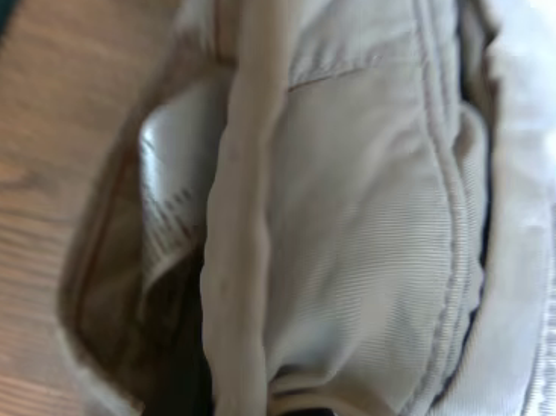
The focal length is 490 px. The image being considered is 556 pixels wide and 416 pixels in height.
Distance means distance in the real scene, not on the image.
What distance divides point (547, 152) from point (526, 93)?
29mm

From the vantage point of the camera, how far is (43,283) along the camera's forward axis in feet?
0.78

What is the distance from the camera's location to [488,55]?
217 millimetres

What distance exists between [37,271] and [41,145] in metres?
0.07

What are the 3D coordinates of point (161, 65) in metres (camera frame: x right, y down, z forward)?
(-0.049, -0.060, 0.201)

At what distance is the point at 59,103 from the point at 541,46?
211 millimetres

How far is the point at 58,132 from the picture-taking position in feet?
0.69

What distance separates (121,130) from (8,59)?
56 millimetres

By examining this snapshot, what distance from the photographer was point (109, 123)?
8.28 inches

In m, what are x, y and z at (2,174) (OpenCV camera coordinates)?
(-0.128, -0.015, 0.217)

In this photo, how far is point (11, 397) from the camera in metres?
0.26

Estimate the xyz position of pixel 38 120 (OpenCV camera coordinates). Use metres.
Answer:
(-0.106, -0.039, 0.209)

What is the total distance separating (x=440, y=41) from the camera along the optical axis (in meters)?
0.21

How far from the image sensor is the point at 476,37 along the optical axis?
0.712 feet

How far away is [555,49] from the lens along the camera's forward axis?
0.22m

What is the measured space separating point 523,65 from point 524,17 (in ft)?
0.07

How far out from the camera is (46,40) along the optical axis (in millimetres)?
196
